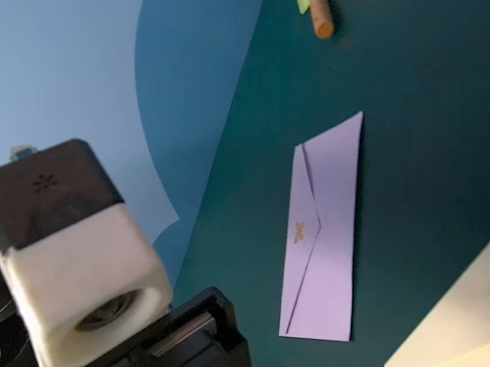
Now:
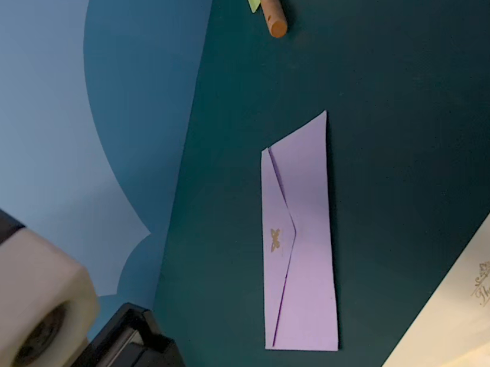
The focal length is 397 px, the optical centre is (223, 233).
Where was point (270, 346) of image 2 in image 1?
[284, 332]
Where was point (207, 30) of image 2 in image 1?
[255, 28]
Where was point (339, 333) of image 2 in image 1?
[351, 324]
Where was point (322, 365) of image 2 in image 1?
[331, 354]
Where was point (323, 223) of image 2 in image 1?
[348, 219]
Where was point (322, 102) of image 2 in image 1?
[359, 103]
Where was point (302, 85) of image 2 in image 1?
[341, 86]
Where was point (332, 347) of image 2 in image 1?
[344, 338]
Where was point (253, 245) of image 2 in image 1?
[277, 236]
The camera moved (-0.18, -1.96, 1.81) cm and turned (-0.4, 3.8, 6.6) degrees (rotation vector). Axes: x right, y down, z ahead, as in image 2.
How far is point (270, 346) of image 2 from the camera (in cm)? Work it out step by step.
Match in image 1: (284, 332)
Lens distortion: small, but non-square pixels can throw off triangulation
Depth by eye ≈ 42.9 cm
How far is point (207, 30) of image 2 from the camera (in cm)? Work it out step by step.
Match in image 1: (255, 28)
Lens distortion: small, but non-square pixels can throw off triangulation
Depth by eye ≈ 70.0 cm
